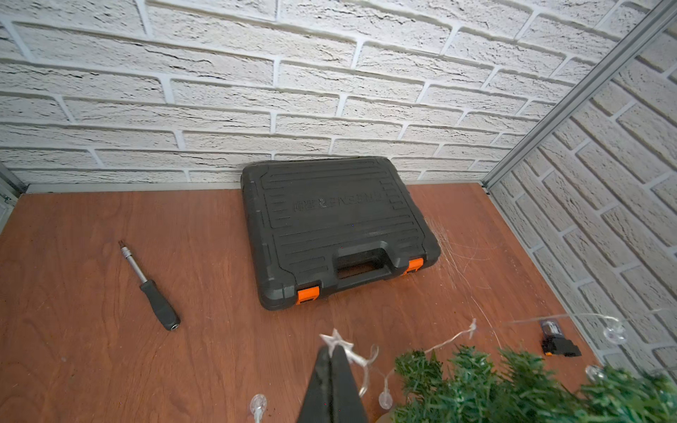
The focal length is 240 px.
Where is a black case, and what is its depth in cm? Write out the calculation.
Position in the image: (335, 216)
Edge pixels: (317, 160), (353, 286)
Size in pixels = sqrt((353 - 317)^2 + (286 - 160)^2) = 131 px
Actual size: about 27.3 cm
Distance = focal length * actual size / size in pixels = 240 * 27.3 / 131 = 50.0 cm
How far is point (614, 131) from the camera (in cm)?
54.8
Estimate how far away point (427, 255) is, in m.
0.475
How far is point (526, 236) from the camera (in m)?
0.729
